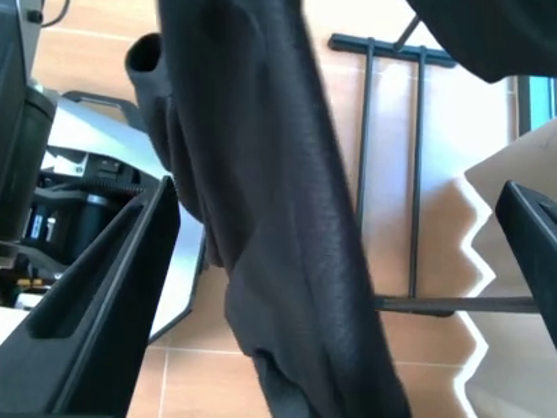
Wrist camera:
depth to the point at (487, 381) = 1.028 m
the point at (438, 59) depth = 1.266 m
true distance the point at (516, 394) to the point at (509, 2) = 0.815 m
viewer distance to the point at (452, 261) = 1.175 m
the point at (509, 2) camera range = 0.496 m
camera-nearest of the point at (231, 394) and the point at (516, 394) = the point at (516, 394)
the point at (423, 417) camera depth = 1.121 m
